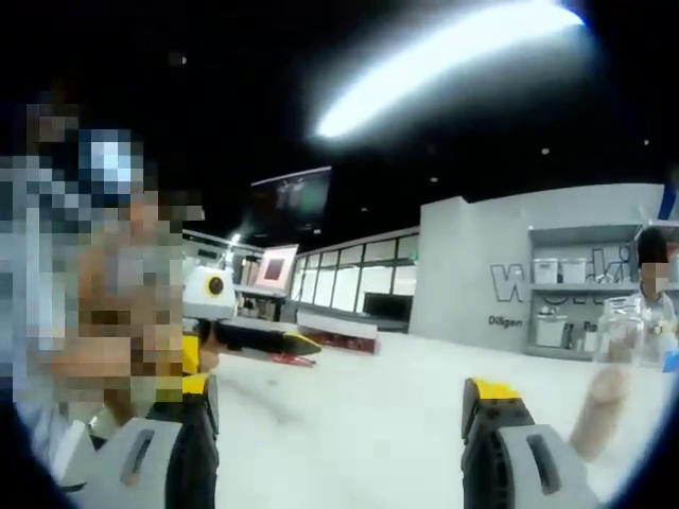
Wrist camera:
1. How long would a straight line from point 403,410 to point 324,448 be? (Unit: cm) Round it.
Around 14 cm
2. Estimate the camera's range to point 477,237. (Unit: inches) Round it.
Around 101 in
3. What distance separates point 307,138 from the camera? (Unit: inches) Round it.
Around 87 in
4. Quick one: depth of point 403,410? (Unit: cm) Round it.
Around 26 cm
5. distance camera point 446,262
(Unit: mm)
Around 2733 mm
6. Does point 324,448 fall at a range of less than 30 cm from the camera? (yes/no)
Yes
